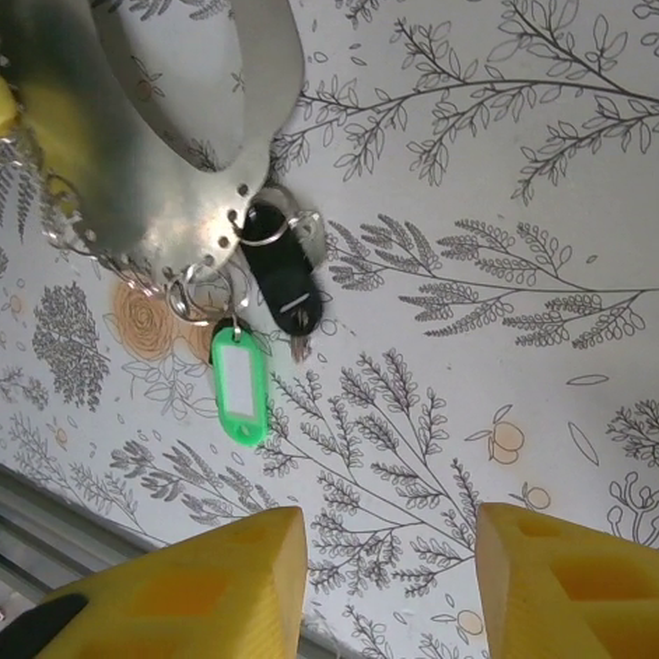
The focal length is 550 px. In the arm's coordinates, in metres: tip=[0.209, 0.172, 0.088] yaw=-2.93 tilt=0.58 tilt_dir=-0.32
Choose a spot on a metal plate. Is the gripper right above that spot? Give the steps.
Metal plate: pixel (154, 211)
Spot straight below the gripper: (518, 404)
Error right in the image ≈ -0.137 m
Error up in the image ≈ 0.060 m
Image right, in the arm's axes = (cos(yaw), sin(yaw)) = (cos(-2.93), sin(-2.93)) = (-0.978, -0.210)
Image up, in the arm's axes = (-sin(yaw), cos(yaw)) = (0.210, -0.978)
Move = error right × image right + error up × image up = -0.137 × (-0.978, -0.210) + 0.060 × (0.210, -0.978) = (0.147, -0.030) m
New position = tip + move = (0.209, 0.172) + (0.147, -0.030) = (0.356, 0.142) m
Length of the move = √(0.147² + (-0.030)²) = 0.150 m
Lined up (within 0.02 m)? 0.150 ≥ 0.02, so no
